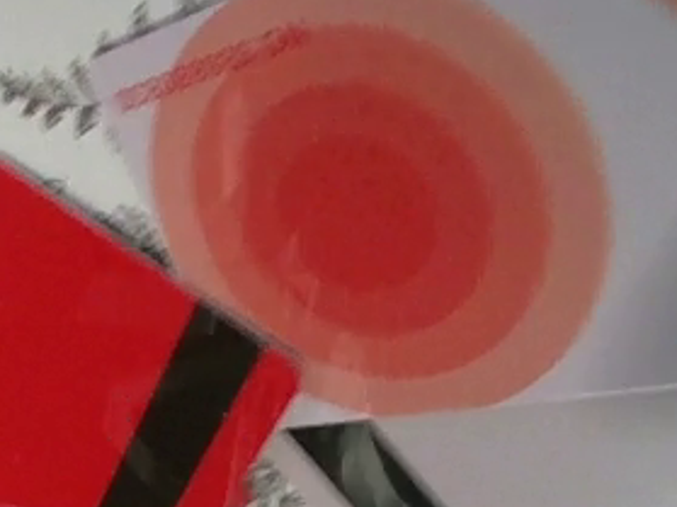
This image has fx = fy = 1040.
<question>How far away from the viewer does the surface at [37, 299] sit? Answer in cm.</question>
<answer>14.8</answer>
<question>Where along the depth axis is the surface at [360, 260], counting from the camera? Answer in cm.</question>
<answer>12.5</answer>
<question>Give the 3D distance separating the surface at [593, 331] and the surface at [666, 457]. Answer in cm.</question>
<answer>1.7</answer>
<question>Depth estimate for the surface at [299, 447], please. Answer in cm.</question>
<answer>14.3</answer>
<question>What distance separates the surface at [581, 292] from the camera? Answer in cm.</question>
<answer>11.7</answer>
<question>Distance from the surface at [299, 447] to the surface at [663, 311]? Answer in cm.</question>
<answer>5.1</answer>
<question>Quick one: depth of the surface at [666, 457]? Answer in cm.</question>
<answer>12.2</answer>
